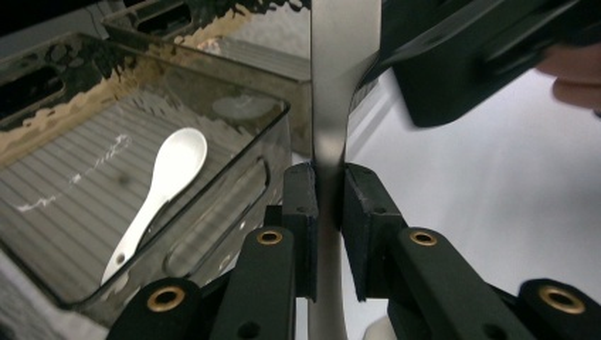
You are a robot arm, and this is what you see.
Q: I'd like the distance from the camera to the long silver table knife seen at (x=333, y=106). Reply in plain English.
A: It's 0.100 metres away.
Q: Could you check if the white ceramic spoon seen at (x=159, y=191) is closer to the camera than 0.3 metres? Reply YES or NO.
A: YES.
Q: Report the depth difference of the spot at pixel (x=414, y=143) with respect to the spot at pixel (x=491, y=210). Reply in plain English.
A: Just about 0.050 metres.
Q: Which one's nearer, the spot at pixel (x=115, y=64) or the spot at pixel (x=350, y=29)? Reply in plain English.
A: The spot at pixel (x=350, y=29) sits closer.
Q: Could you tell me how far apart the spot at pixel (x=491, y=210) and the white ceramic spoon seen at (x=159, y=191) really are? Reply in plain English.
A: It comes to 0.250 metres.
Q: What is the depth value of the spot at pixel (x=505, y=268)? Reply in plain English.
A: I'd estimate 0.199 metres.
Q: What distance is the spot at pixel (x=129, y=75) from the camera at? Reply in plain English.
A: About 0.299 metres.
Q: Say the depth of the spot at pixel (x=85, y=132). Reply in plain English.
A: 0.309 metres or so.
